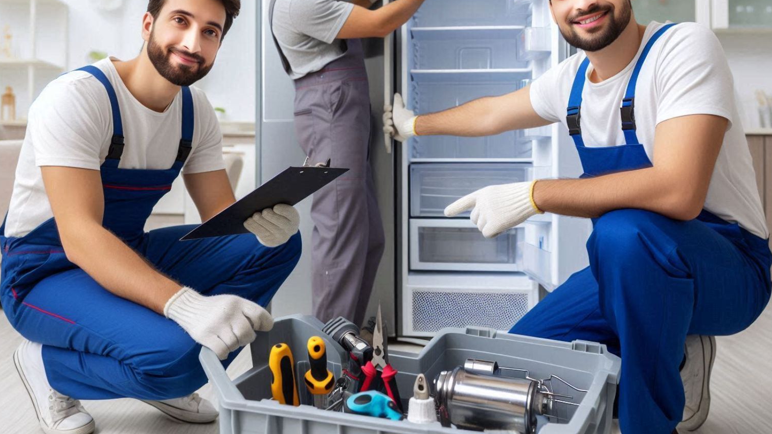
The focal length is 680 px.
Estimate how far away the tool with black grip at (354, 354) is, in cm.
105.8
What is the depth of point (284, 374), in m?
1.01
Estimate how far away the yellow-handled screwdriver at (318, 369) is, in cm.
101.4
